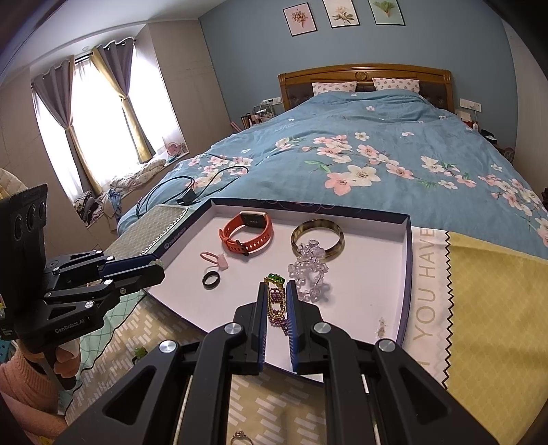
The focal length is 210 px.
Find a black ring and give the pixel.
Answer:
(209, 278)

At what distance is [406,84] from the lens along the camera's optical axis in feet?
3.786

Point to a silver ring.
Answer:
(239,436)

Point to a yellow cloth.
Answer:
[496,325]

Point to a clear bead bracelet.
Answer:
(308, 271)

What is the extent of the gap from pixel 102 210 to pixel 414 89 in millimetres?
3005

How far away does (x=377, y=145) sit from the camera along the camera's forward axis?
657mm

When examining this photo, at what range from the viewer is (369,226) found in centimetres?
23.0

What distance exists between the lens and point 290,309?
0.313 feet

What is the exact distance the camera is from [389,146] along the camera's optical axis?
2.141 ft

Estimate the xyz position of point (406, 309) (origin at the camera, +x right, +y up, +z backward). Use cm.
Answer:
(9.9, -5.5, -13.1)

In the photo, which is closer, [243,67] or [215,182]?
[215,182]

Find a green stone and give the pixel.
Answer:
(275, 278)

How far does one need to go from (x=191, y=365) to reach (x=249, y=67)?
283.7cm

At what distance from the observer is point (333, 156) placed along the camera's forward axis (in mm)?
546

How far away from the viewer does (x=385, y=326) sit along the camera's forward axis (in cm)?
14.9

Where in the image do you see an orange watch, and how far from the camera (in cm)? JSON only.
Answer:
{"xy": [247, 231], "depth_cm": 29.3}

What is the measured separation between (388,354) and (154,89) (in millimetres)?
2867

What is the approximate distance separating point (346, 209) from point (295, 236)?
0.069 meters

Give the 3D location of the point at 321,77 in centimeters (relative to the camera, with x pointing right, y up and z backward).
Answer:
(45.7, 159.9, -161.8)

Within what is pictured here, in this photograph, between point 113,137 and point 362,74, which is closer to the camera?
point 362,74

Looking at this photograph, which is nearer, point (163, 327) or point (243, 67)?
point (163, 327)

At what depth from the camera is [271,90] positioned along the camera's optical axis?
2.058 meters
